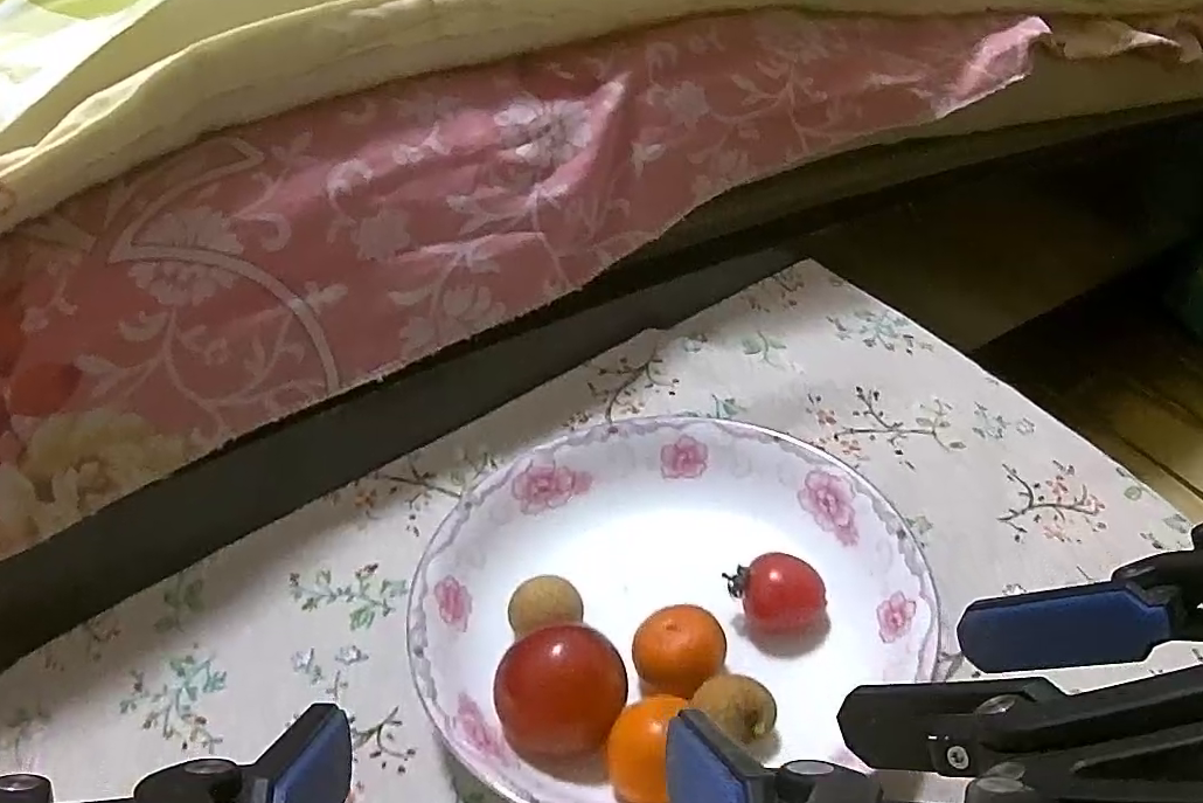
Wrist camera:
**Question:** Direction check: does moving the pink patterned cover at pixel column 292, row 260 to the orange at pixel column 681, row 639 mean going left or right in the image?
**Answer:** right

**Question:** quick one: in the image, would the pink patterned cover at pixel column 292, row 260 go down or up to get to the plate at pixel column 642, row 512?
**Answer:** down

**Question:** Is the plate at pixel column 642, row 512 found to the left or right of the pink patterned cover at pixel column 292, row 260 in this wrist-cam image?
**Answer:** right

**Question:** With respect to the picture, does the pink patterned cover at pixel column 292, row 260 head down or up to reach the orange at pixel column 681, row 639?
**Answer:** down

